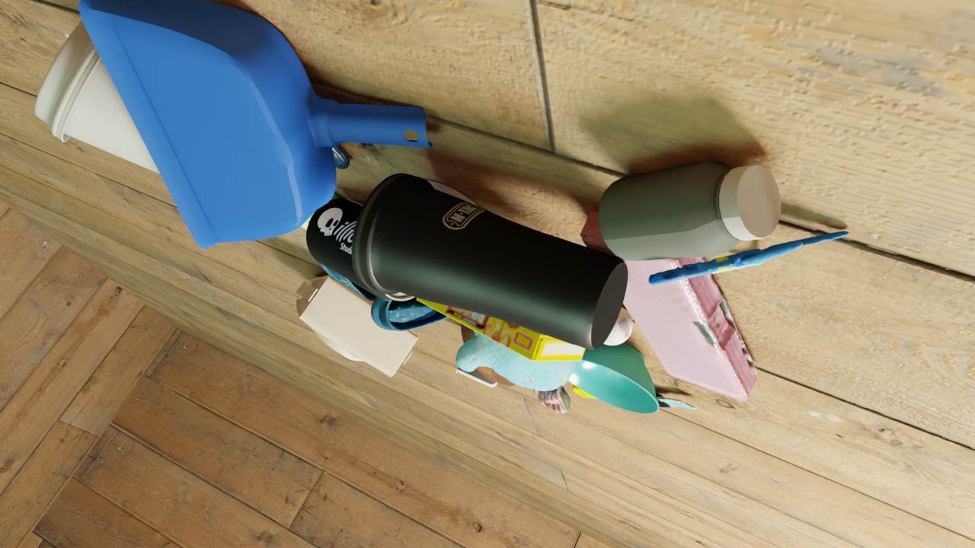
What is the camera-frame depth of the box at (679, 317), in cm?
60.3
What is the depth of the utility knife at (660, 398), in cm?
88.3
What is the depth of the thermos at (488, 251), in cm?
57.0
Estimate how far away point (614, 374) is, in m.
0.76
